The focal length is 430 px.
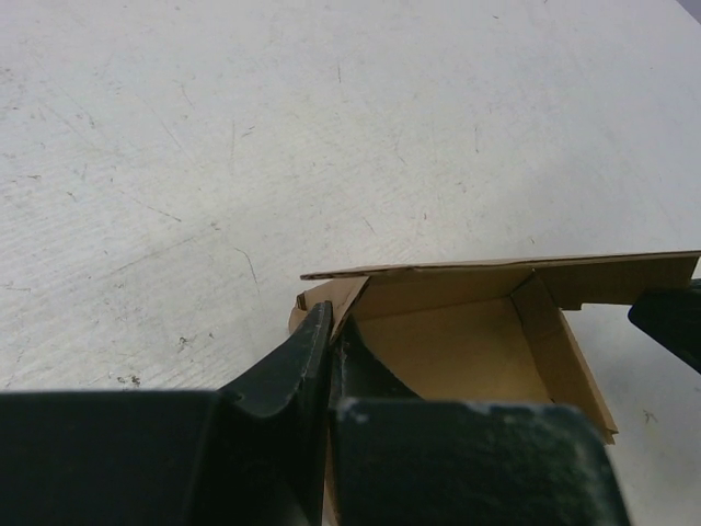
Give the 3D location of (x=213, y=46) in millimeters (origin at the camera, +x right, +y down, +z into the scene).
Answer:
(-79, -129, 248)

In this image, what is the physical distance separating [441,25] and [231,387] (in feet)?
1.083

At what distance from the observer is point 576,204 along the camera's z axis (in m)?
0.286

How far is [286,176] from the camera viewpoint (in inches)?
8.98

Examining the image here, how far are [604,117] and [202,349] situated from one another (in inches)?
13.47

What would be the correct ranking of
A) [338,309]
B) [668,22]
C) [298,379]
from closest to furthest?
1. [298,379]
2. [338,309]
3. [668,22]

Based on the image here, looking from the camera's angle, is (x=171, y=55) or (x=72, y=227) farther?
(x=171, y=55)

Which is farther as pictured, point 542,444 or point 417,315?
point 417,315

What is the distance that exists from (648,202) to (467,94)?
15.5 cm

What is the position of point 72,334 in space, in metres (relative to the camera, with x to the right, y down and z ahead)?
(-0.109, 0.026, 0.169)

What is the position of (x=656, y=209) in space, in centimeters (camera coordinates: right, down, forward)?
(22.4, -4.2, 30.9)

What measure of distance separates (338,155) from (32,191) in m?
0.148

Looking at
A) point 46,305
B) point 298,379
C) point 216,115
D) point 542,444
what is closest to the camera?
point 542,444

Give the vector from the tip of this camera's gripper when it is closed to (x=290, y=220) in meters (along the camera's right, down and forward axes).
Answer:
(-0.024, -0.041, 0.069)

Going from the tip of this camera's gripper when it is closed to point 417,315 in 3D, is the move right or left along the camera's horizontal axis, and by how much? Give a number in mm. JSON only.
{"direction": "right", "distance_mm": 40}

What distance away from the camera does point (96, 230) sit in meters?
0.188

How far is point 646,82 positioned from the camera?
378mm

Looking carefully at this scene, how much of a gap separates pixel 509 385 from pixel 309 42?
23.7cm

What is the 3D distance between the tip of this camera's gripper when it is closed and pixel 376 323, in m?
0.065

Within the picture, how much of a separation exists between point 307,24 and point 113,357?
233 millimetres

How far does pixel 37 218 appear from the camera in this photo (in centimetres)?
18.2

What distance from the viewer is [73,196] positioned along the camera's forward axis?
0.191 metres

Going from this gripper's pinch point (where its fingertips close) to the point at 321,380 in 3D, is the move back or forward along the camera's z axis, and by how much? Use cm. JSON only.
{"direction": "back", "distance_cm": 6.4}

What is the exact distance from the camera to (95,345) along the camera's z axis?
0.170 metres

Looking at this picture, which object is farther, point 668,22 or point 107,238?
point 668,22

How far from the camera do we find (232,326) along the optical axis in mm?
189

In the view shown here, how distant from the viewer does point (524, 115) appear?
308 millimetres
